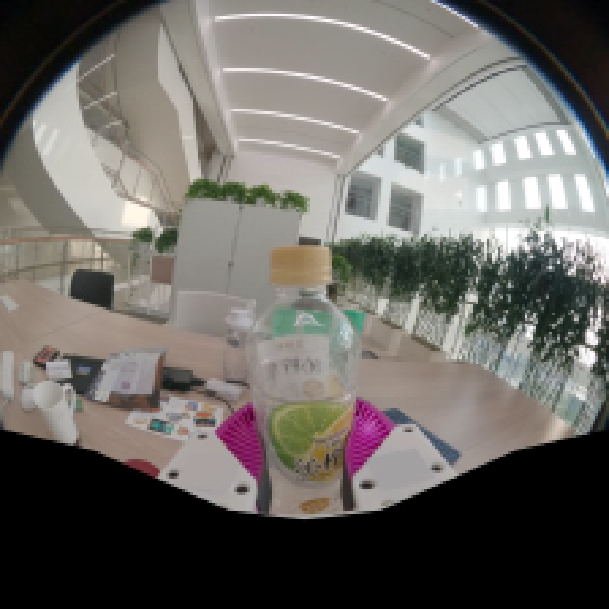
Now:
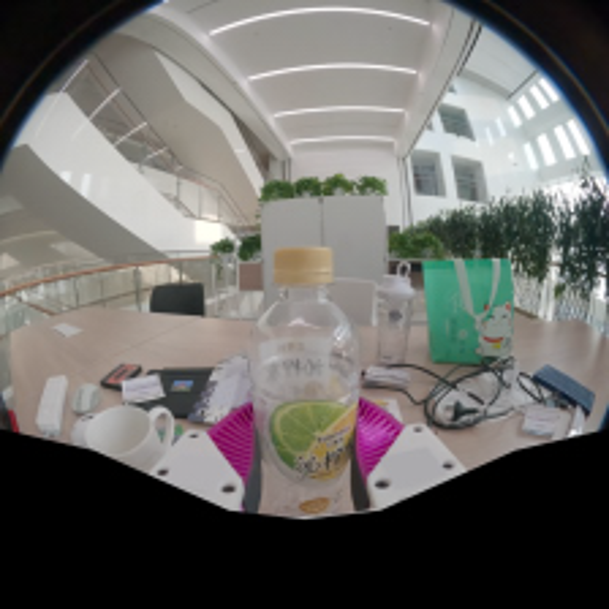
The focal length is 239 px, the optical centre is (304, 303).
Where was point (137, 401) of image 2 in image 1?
[56, 378]
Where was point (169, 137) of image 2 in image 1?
[132, 112]
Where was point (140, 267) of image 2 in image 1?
[70, 240]
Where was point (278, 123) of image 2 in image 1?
[233, 119]
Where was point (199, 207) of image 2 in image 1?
[134, 188]
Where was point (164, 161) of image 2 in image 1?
[120, 134]
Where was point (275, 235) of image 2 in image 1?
[192, 232]
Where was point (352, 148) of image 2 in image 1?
[294, 157]
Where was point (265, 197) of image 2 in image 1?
[191, 193]
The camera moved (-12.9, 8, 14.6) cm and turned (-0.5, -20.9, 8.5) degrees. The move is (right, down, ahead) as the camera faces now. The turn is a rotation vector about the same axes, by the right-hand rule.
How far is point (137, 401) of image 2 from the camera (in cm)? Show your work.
In image 1: (56, 378)
Lens distortion: too large to triangulate
Depth by eye ≈ 33.1 cm
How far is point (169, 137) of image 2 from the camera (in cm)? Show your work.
In image 1: (132, 112)
Lens distortion: too large to triangulate
Depth by eye ≈ 367.8 cm
